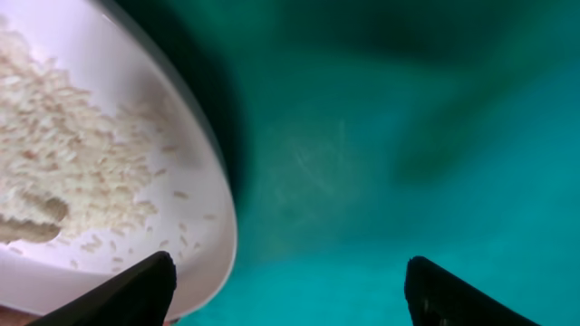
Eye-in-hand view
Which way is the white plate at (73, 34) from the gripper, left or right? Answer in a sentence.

The side of the gripper that the white plate at (73, 34) is on is the left.

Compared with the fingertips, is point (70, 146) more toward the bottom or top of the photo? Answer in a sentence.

Point (70, 146) is closer to the top edge than the fingertips.

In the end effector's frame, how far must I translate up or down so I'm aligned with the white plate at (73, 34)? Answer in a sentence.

The gripper's vertical error to the white plate at (73, 34), expressed in its own frame, is 6.9 cm up.

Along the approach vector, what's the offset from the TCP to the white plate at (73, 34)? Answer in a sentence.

The approach depth from the fingertips to the white plate at (73, 34) is about 1.6 cm.

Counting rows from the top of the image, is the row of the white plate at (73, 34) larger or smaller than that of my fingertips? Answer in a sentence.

The row number is smaller for the white plate at (73, 34).

